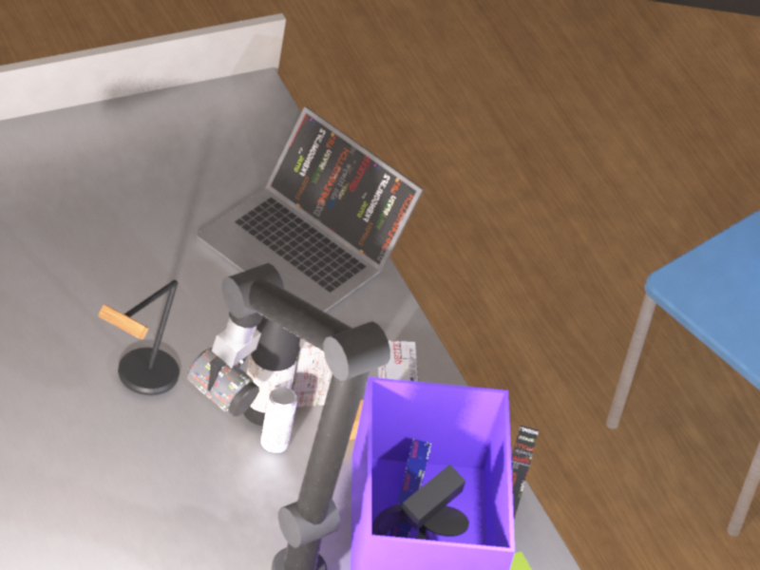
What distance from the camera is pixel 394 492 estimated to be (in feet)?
16.780

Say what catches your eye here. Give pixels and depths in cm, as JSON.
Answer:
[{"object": "jar", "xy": [226, 385], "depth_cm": 491.2}, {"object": "coaster", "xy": [447, 522], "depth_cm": 489.4}]

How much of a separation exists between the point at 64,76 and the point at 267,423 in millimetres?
994

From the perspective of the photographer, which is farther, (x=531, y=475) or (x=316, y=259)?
(x=531, y=475)

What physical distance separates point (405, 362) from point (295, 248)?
1.321ft

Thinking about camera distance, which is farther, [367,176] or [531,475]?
[531,475]

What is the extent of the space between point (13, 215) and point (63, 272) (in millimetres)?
183

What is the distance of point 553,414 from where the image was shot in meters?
6.180

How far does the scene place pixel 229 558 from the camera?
495.3 centimetres

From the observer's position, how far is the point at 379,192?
548.6 cm

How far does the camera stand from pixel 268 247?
18.064 feet

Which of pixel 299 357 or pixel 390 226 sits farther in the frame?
pixel 390 226

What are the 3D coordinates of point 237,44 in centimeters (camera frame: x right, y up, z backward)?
(-30.2, 51.2, -581.2)

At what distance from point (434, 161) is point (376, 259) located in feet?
4.077

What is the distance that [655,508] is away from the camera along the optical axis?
19.775ft

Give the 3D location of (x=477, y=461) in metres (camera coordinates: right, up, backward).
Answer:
(0.184, -0.333, -5.170)

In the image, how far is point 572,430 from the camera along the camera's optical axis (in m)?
6.154

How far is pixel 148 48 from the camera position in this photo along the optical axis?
18.725 feet
